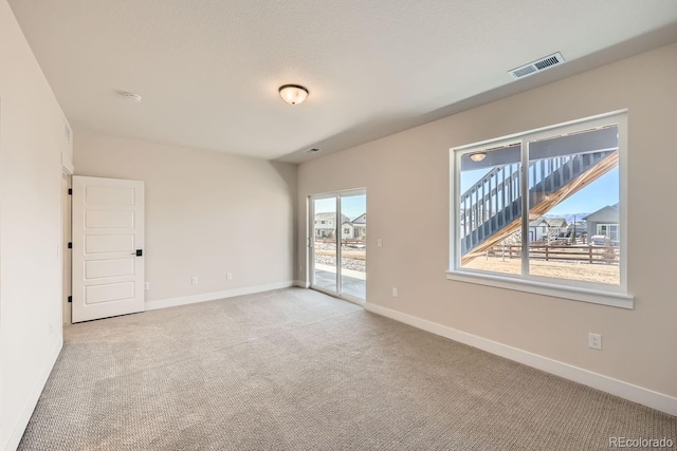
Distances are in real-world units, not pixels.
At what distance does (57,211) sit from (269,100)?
2.50 m

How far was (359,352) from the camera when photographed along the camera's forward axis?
3133mm

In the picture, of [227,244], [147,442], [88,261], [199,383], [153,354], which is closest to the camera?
[147,442]

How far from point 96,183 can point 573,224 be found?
589 cm

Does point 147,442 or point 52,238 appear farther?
point 52,238

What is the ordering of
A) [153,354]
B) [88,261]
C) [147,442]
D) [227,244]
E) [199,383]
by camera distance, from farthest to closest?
[227,244], [88,261], [153,354], [199,383], [147,442]

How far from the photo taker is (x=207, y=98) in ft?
9.93

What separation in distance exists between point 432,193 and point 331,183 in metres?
2.21

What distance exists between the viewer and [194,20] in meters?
1.89

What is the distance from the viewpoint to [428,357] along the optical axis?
9.92ft

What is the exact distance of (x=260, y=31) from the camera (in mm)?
1979

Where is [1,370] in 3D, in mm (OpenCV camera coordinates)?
(-1929, 830, 1657)

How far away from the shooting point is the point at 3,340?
170 cm

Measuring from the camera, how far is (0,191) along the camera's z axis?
164 cm

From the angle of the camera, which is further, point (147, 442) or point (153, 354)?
point (153, 354)

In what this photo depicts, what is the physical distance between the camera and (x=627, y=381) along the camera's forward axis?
231 centimetres

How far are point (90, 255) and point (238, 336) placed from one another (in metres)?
2.53

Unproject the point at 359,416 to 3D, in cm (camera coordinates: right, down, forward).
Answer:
(15, 139, 210)

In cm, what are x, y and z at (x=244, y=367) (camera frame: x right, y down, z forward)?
(-91, 138, 282)

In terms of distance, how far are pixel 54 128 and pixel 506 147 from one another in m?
4.73

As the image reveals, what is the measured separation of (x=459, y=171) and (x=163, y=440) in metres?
3.78

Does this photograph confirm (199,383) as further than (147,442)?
Yes

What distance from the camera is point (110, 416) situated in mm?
2086
